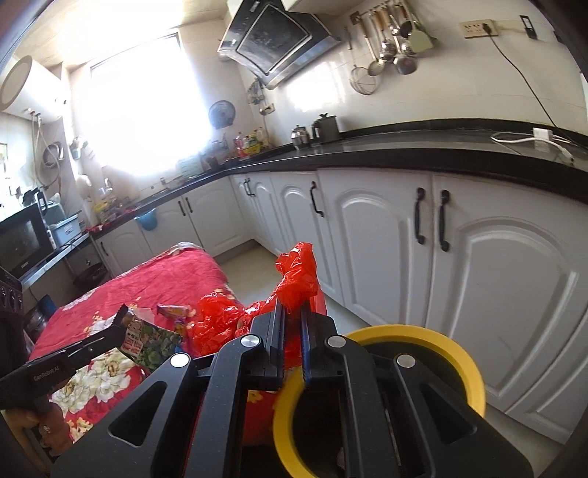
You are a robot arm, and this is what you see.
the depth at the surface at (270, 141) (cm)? 204.0 cm
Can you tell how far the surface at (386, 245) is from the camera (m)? 0.562 m
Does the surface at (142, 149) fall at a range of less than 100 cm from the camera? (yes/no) No
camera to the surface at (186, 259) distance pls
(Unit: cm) 61.5 cm
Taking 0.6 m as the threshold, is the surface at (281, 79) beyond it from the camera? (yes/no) Yes
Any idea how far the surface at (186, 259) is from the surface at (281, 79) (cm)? 151.0 cm
